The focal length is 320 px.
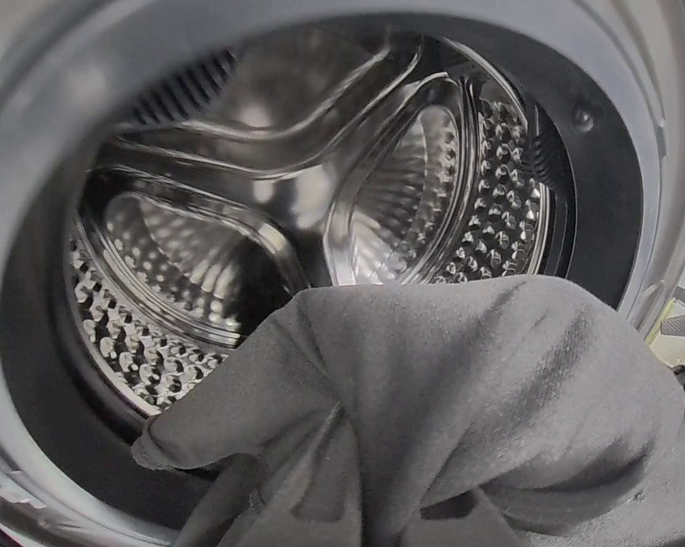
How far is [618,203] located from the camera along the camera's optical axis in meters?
0.118

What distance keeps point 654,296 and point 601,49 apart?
0.220 metres

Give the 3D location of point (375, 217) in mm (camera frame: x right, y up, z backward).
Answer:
(44, 76, -420)

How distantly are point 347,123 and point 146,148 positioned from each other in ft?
0.738

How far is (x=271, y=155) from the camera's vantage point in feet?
1.072

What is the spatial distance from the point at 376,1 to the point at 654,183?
147 millimetres

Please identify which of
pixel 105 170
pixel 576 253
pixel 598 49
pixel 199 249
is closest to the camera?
pixel 598 49

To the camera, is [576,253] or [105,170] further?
[105,170]

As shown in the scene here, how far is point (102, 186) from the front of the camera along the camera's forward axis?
0.304 metres

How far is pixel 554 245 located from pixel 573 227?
3.1cm

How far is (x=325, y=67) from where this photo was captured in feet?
1.002

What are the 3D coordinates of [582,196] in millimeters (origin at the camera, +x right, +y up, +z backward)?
(130, 39, -140)

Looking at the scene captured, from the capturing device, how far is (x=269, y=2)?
0.042 metres

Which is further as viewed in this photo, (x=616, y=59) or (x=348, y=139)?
(x=348, y=139)

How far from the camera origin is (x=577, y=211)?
152 mm

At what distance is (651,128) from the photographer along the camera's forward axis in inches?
3.23

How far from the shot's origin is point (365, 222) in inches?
16.25

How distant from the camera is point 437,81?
0.339m

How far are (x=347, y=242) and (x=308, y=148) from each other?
0.132 metres

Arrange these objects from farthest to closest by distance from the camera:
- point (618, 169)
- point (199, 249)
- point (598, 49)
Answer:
point (199, 249) → point (618, 169) → point (598, 49)

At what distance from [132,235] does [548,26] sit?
41.6cm

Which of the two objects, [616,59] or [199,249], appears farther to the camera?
[199,249]

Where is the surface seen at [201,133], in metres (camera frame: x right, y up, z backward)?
(-0.152, 0.144, -0.302)
